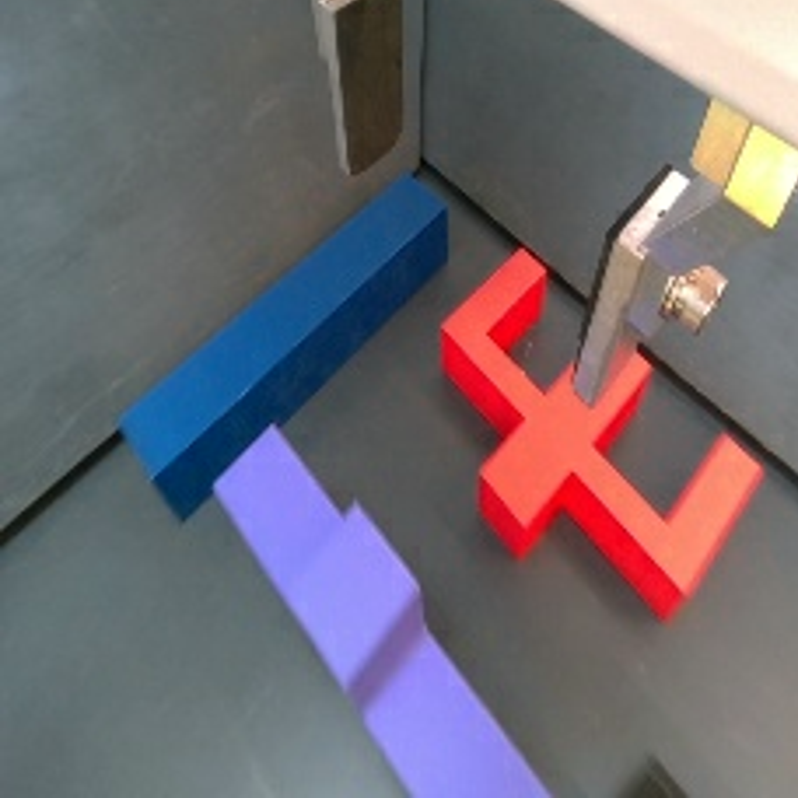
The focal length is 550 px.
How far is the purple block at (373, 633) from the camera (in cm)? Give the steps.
Real span: about 3.1 cm
Edges: (326, 664), (420, 603)
Apparent span = sqrt((420 - 326)^2 + (664 - 603)^2) = 112 px
Depth = focal length * real span / apparent span = 550 * 3.1 / 112 = 15.2 cm
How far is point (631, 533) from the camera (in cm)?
24.7
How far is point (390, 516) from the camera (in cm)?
28.5
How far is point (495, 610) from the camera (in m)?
0.26
